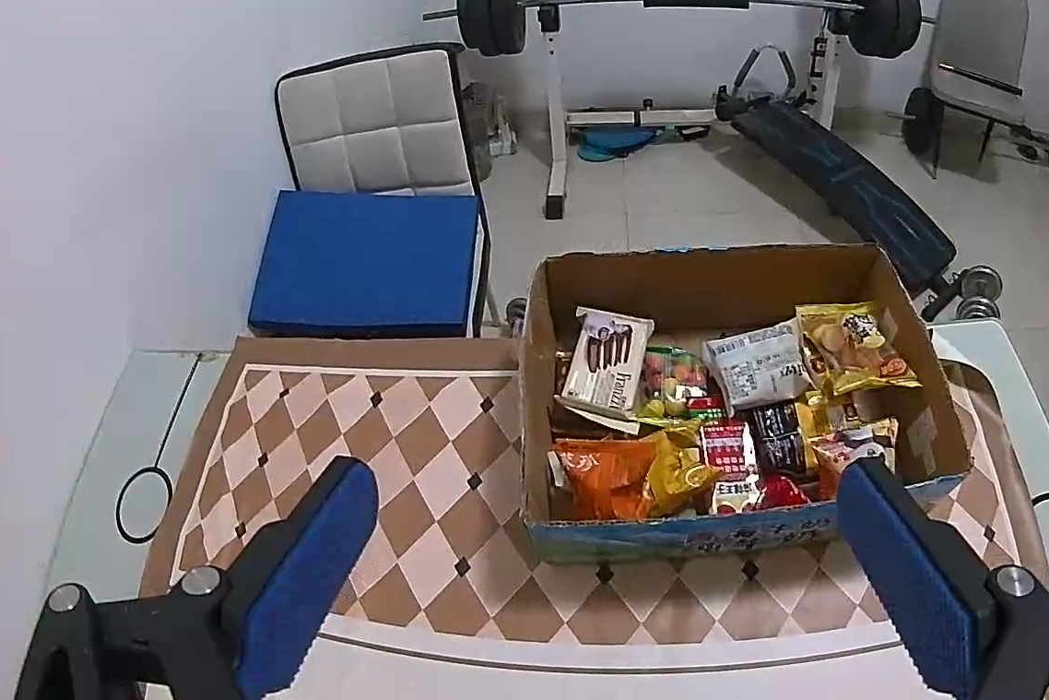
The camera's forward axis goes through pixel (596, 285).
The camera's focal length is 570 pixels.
From the gripper camera's point of view, where exactly is the white Franzzi biscuit pack? Please answer with x, y, z in cm using the axes x right, y down, z forward.
[0.2, 7.0, 49.9]

